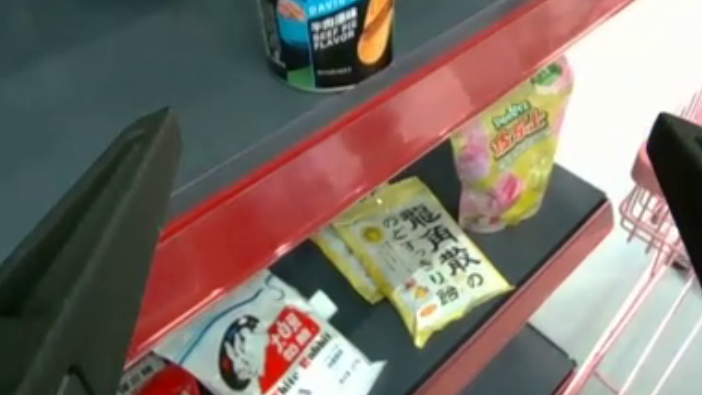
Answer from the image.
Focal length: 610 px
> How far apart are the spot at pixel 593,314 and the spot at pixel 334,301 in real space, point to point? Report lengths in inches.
26.8 inches
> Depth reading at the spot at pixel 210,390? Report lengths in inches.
23.6 inches
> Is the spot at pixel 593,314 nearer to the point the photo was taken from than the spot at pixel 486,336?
no
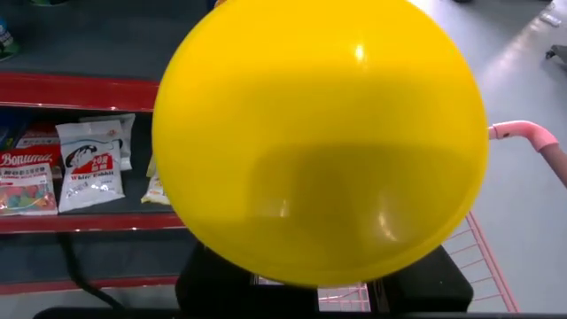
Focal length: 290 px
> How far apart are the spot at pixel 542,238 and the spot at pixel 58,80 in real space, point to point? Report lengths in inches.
80.1 inches
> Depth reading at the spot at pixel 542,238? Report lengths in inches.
59.2 inches
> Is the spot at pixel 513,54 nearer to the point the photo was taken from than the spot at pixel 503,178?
no
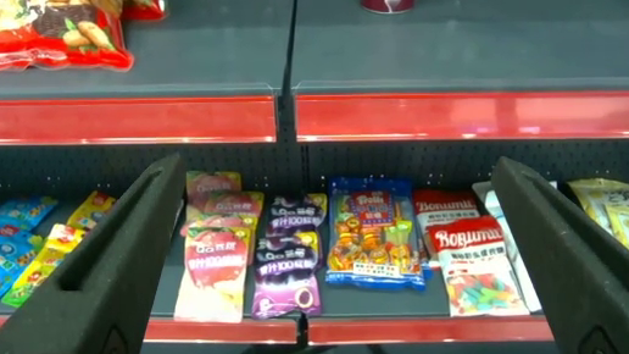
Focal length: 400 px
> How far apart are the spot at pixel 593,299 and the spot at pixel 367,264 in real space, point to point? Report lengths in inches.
23.1 inches
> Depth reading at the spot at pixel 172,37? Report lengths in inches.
17.5 inches
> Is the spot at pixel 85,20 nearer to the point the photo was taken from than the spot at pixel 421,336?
yes
